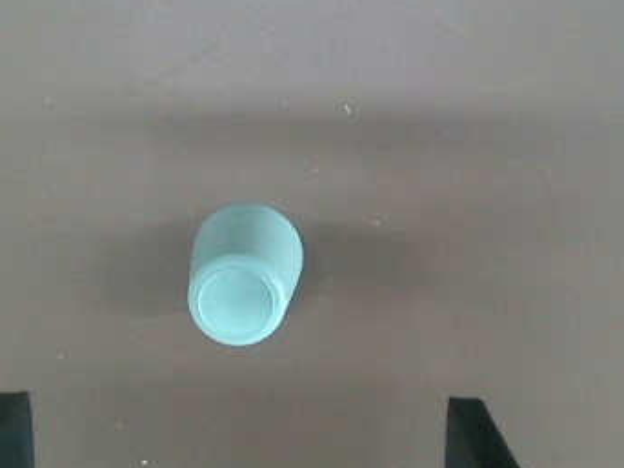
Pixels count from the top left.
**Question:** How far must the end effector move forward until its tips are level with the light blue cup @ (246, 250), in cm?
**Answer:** 24.9

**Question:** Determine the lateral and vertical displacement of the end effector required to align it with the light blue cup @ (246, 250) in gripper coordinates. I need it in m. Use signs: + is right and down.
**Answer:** -0.015, 0.024

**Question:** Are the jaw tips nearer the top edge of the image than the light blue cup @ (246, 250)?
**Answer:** no

